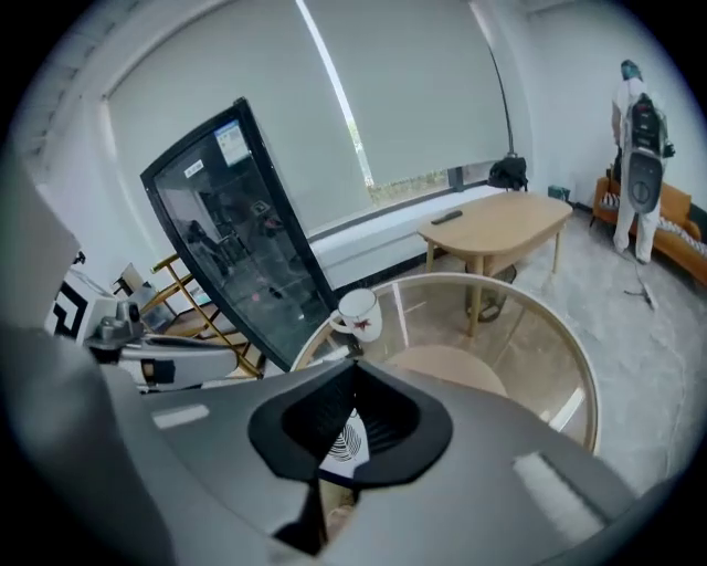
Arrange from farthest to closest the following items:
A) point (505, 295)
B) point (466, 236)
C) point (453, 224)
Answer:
point (453, 224), point (466, 236), point (505, 295)

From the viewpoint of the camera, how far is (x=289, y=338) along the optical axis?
0.65 metres

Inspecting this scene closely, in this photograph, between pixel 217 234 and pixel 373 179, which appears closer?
pixel 217 234

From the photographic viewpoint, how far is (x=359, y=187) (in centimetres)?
103.2

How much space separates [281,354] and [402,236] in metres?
0.97

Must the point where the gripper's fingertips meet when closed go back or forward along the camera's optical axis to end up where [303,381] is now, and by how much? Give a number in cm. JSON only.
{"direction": "back", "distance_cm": 3.6}

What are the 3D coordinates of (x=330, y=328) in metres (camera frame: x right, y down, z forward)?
(-0.068, 0.134, 0.421)

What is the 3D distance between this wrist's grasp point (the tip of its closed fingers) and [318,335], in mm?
320

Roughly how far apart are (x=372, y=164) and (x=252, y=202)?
89.0 cm

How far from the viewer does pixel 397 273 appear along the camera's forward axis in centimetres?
121.7

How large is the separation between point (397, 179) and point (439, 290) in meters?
0.95

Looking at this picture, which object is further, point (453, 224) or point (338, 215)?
point (338, 215)

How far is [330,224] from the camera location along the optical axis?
117.3 cm

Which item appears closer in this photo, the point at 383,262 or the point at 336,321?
the point at 336,321

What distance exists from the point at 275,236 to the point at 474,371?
72.6 cm

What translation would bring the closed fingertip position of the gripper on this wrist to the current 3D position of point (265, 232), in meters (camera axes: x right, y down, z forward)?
(-0.251, -0.180, 0.322)

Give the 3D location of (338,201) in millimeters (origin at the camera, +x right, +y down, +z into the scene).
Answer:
(-123, -507, 1051)

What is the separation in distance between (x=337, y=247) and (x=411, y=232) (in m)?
0.50

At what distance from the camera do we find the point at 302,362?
0.35 meters

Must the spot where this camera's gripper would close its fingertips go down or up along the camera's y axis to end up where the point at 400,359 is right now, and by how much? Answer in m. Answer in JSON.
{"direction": "down", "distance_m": 0.225}

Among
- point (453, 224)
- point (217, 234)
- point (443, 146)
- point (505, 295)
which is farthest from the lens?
point (443, 146)

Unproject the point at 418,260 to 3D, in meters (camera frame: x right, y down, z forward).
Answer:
(0.458, -0.130, 1.202)

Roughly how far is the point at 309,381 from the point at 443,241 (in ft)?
2.07

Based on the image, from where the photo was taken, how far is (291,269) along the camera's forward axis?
503 mm

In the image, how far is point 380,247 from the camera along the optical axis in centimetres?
107.1

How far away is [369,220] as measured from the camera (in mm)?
1230

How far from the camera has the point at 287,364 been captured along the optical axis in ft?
2.21
